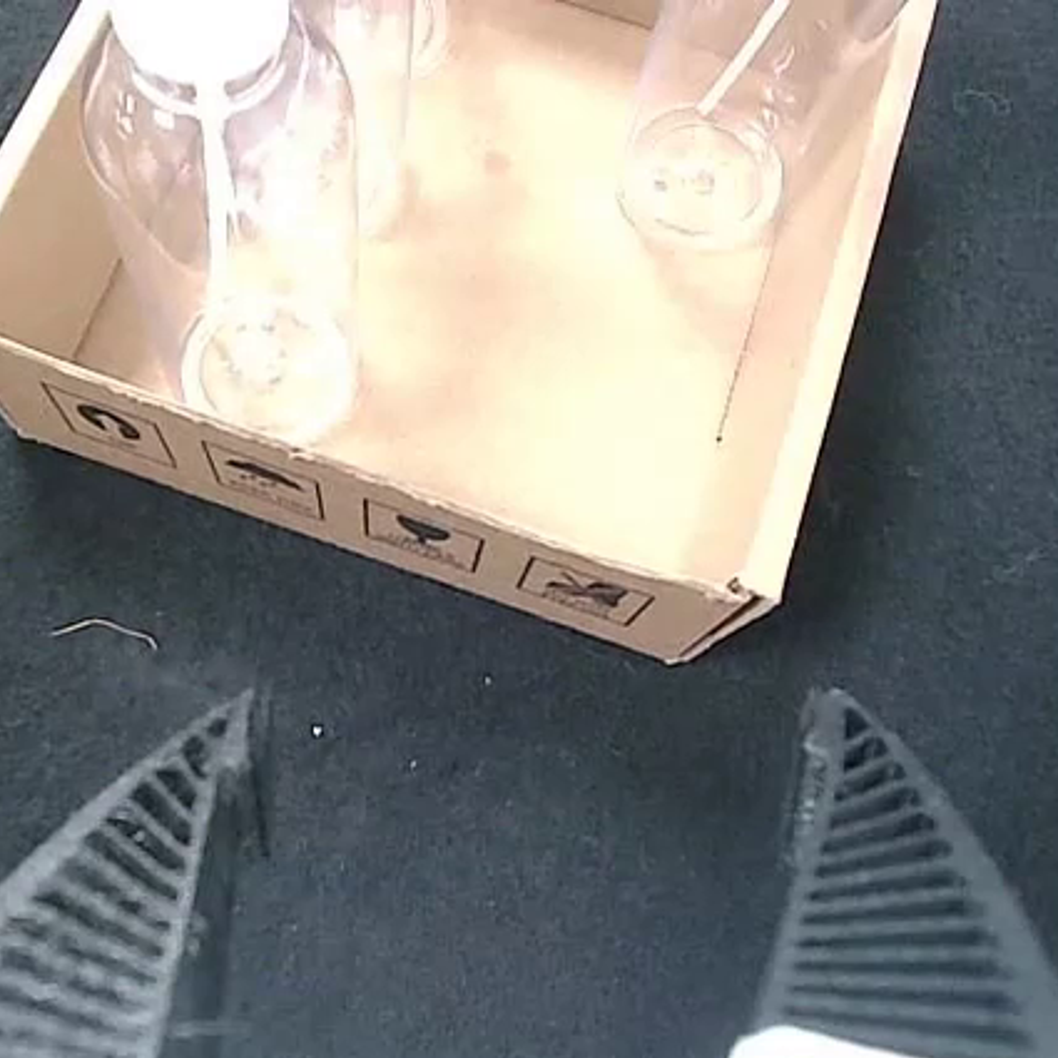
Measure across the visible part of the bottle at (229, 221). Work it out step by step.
Physical span ≈ 4.1 cm
Endpoints: (110, 221), (354, 221)
Span in pixels = 354 − 110 = 244 px
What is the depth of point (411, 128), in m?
0.27
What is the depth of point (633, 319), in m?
0.26
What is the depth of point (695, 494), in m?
0.25
